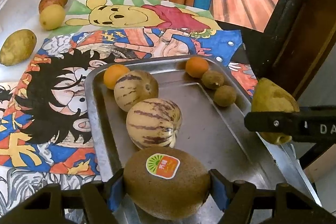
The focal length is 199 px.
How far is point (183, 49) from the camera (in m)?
0.311
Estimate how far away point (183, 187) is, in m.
0.114
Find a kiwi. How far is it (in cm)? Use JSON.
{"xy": [167, 181], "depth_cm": 11.4}
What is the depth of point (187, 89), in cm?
26.4
